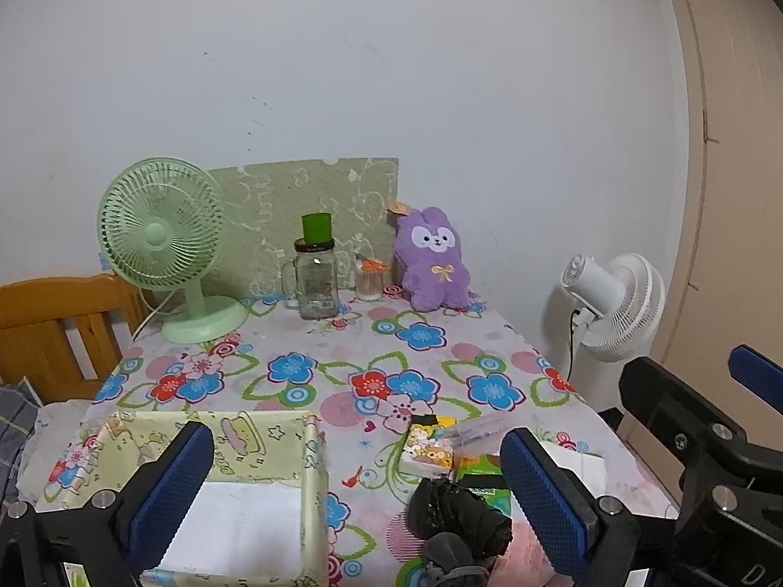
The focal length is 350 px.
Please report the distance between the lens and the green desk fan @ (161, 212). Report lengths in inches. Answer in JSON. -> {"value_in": 17.2}
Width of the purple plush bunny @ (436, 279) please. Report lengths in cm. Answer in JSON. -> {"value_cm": 11.5}
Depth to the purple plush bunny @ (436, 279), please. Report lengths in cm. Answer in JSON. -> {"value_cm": 64.8}
